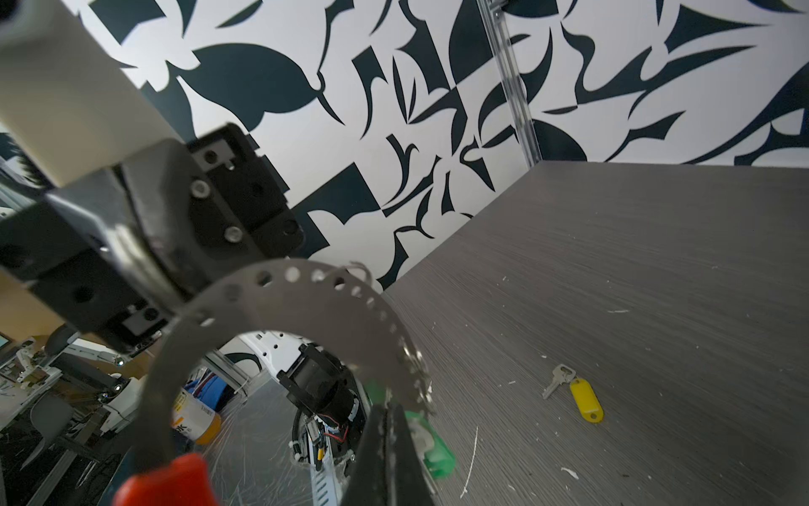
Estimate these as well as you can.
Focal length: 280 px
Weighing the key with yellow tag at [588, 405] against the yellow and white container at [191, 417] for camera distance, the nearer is the key with yellow tag.
